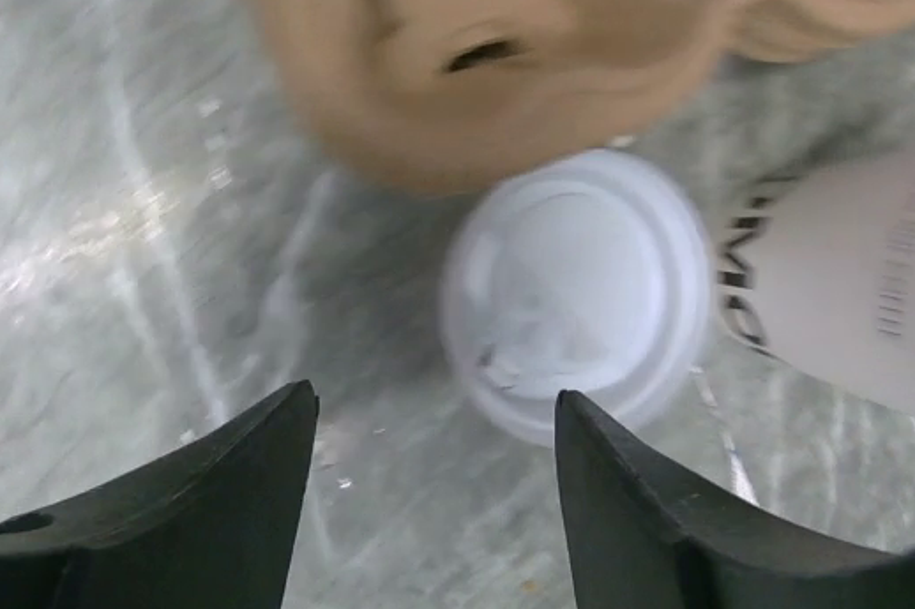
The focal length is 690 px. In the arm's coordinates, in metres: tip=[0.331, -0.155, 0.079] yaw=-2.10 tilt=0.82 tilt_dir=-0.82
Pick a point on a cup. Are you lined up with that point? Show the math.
Cup: pixel (887, 290)
Where the gripper would land, going straight down: (377, 354)
Offset right in the picture ≈ 0.106 m
Offset up in the picture ≈ 0.024 m
Picture right, in the arm's axes = (cos(yaw), sin(yaw)) = (cos(-2.10), sin(-2.10)) = (-0.505, -0.863)
Picture up, in the arm's axes = (-sin(yaw), cos(yaw)) = (0.863, -0.505)
Move = offset right × picture right + offset up × picture up = 0.106 × (-0.505, -0.863) + 0.024 × (0.863, -0.505) = (-0.033, -0.104) m
New position = tip + move = (0.331, -0.155) + (-0.033, -0.104) = (0.298, -0.259) m
Distance to move = √((-0.033)² + (-0.104)²) = 0.109 m
Lined up (within 0.02 m)? 0.109 ≥ 0.02, so no
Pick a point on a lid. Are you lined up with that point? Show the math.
Lid: pixel (578, 290)
Where the gripper would land, going straight down: (377, 354)
Offset right in the picture ≈ 0.067 m
Offset up in the picture ≈ 0.020 m
Picture right, in the arm's axes = (cos(yaw), sin(yaw)) = (cos(-2.10), sin(-2.10)) = (-0.505, -0.863)
Picture up, in the arm's axes = (-sin(yaw), cos(yaw)) = (0.863, -0.505)
Move = offset right × picture right + offset up × picture up = 0.067 × (-0.505, -0.863) + 0.020 × (0.863, -0.505) = (-0.017, -0.068) m
New position = tip + move = (0.331, -0.155) + (-0.017, -0.068) = (0.314, -0.223) m
Distance to move = √((-0.017)² + (-0.068)²) = 0.070 m
Lined up (within 0.02 m)? 0.070 ≥ 0.02, so no
